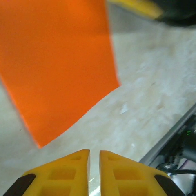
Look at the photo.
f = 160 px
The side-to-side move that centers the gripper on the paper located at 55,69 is 1.1 inches left.
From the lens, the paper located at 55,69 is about 4.4 inches away.
